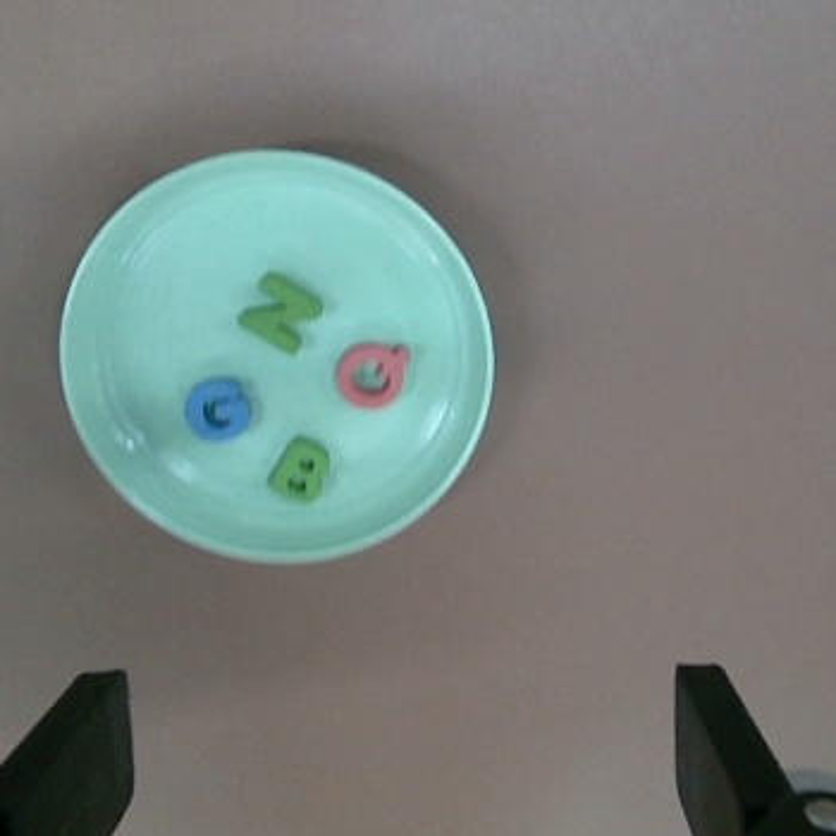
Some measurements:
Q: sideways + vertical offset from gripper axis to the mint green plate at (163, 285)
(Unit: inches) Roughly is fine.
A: left by 5 in, up by 2 in
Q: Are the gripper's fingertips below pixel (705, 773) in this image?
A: no
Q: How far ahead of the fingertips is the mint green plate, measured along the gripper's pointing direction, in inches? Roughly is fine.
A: about 11 in
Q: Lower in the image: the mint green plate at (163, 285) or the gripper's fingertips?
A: the gripper's fingertips
